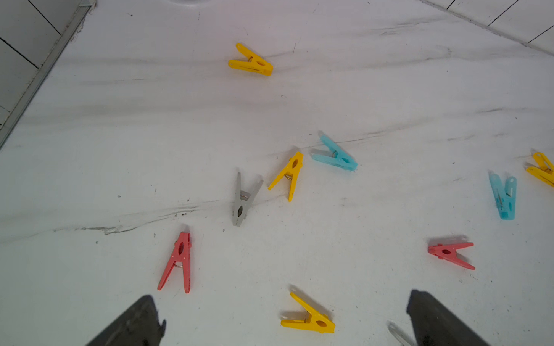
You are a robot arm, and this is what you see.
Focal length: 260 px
Let me check the distance from pixel 472,22 to the yellow clothespin at pixel 309,318. In cm, please. Round it. Answer in JSON.
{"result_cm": 50}
Pick the nearer of pixel 472,22 and pixel 5,241. Answer in JSON.
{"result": "pixel 5,241"}
How far from the camera would you say the yellow clothespin at pixel 309,318 is? In cm, please. Round it. Answer in JSON.
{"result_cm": 28}
Depth order question: does pixel 543,42 come after pixel 544,316 going away from the camera? Answer in JSON.
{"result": true}
Find the distance between pixel 196,45 and the camera. In cm, please. Round it. Answer in JSON.
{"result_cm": 32}
